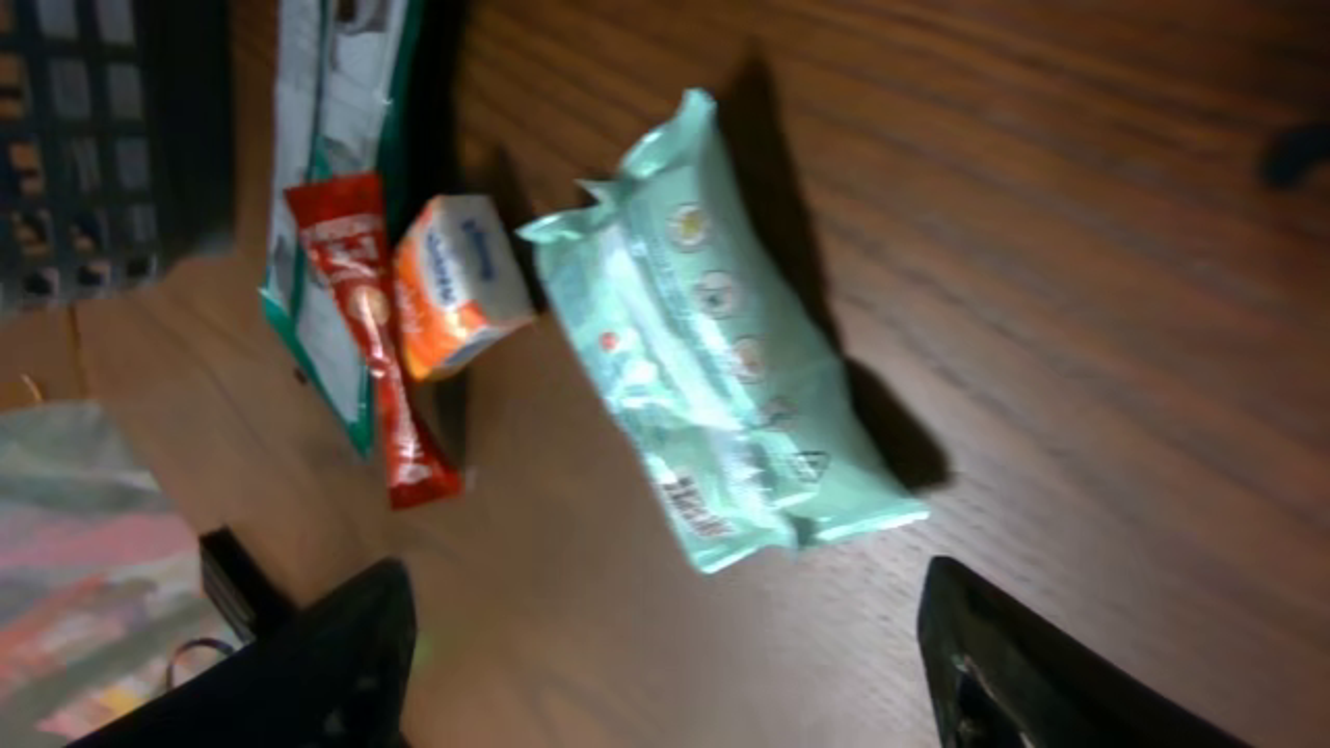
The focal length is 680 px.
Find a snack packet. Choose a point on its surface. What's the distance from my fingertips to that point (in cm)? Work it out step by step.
Where the fingertips would meet: at (657, 619), depth: about 9.5 cm
Snack packet: at (339, 204), depth: about 25.1 cm
Forward = object depth - fingertip depth = 25.1 - 9.5 = 15.6 cm
Right of the fingertips: about -11.9 cm
Down from the fingertips: about -9.7 cm
Straight-line distance = sqrt(forward^2 + right^2 + down^2) = sqrt(15.6^2 + (-11.9)^2 + (-9.7)^2) = 21.9 cm
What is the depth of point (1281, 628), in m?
0.14
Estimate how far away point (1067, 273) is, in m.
0.15
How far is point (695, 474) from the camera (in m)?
0.20
